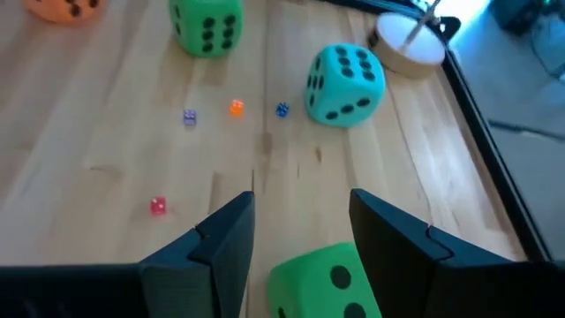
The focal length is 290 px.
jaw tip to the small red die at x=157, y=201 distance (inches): 8
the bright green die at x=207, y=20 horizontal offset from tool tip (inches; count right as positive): -4
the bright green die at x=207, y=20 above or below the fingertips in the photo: above
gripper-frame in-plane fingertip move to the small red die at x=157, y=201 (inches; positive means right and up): [-5, -3]
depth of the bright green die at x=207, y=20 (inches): 14
